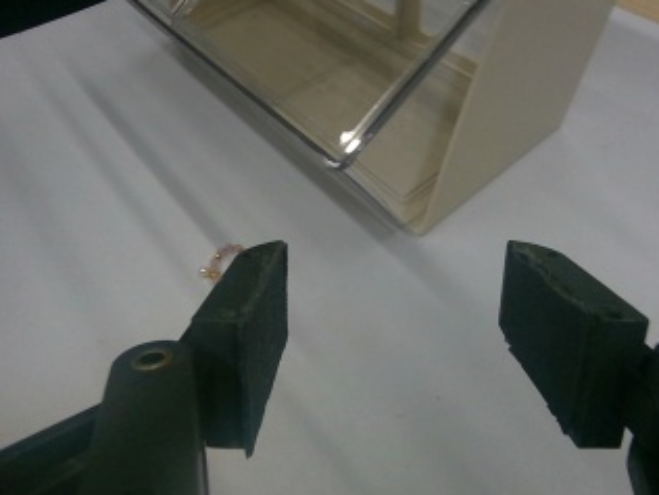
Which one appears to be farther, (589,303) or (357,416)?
(357,416)

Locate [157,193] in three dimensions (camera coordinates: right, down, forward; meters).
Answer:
(-0.097, -0.031, 0.262)

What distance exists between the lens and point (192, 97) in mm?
309

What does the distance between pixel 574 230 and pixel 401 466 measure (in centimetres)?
14.4

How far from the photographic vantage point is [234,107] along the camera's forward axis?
299mm

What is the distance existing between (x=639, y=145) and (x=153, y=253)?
10.96 inches

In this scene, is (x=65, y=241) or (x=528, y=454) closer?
(x=528, y=454)

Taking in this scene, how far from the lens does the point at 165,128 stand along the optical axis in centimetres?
29.3

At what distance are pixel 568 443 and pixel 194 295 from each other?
173mm

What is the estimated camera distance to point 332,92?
0.290 metres

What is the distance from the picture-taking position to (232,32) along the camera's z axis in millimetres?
343

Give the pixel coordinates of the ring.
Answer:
(220,257)

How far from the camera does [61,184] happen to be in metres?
0.272

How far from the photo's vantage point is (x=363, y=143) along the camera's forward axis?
0.156 meters

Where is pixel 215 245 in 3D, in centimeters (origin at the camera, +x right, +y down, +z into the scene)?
(-5.8, -0.1, 23.8)

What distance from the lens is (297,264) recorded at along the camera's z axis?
226 mm

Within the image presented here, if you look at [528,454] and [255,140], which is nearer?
[528,454]

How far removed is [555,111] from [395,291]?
14.0cm
